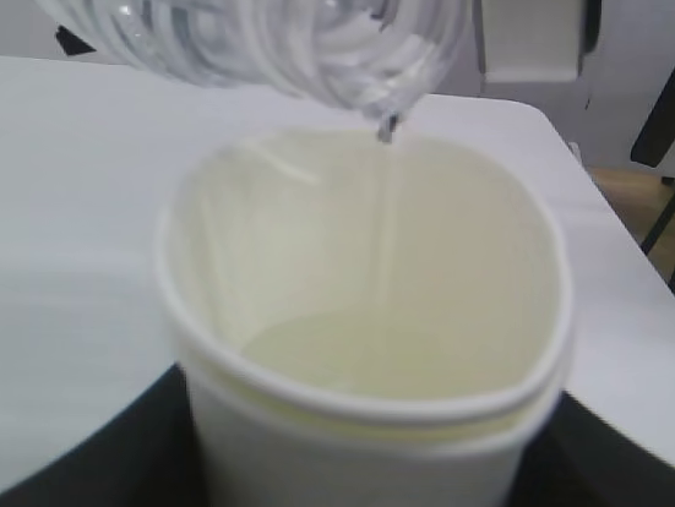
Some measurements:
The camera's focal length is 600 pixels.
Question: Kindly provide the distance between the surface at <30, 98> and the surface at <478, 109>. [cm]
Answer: 35.5 cm

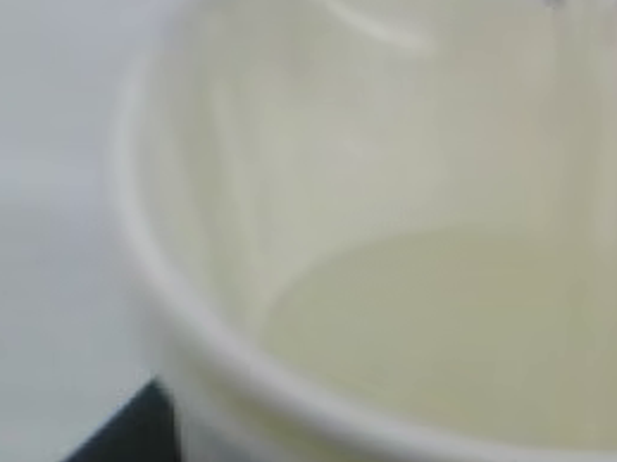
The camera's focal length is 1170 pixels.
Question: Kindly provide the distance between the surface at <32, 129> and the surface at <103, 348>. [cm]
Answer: 8.7 cm

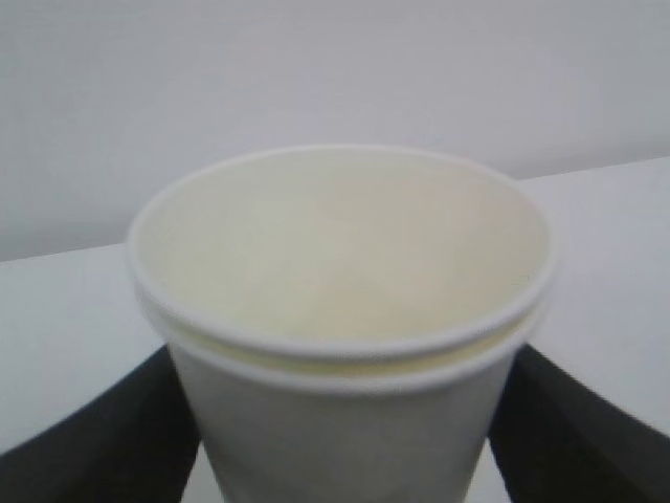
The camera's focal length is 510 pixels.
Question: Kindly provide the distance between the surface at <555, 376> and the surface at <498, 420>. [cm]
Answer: 2.0 cm

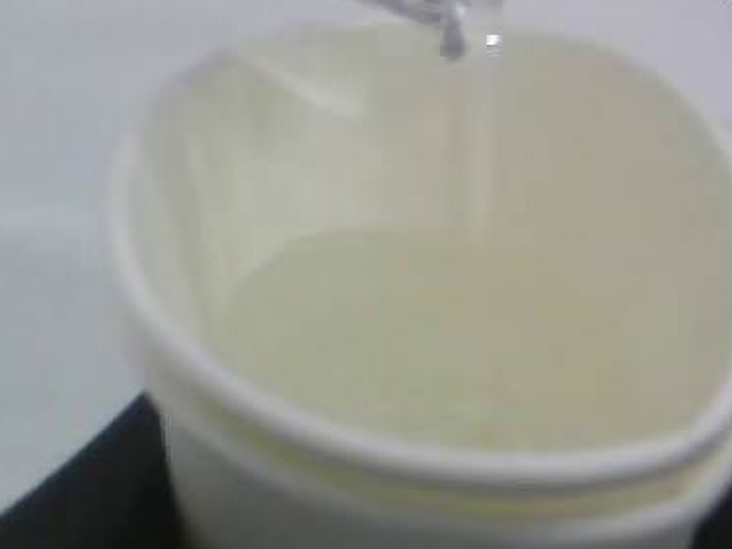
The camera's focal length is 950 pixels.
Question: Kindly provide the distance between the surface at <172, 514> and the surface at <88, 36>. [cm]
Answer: 34.1 cm

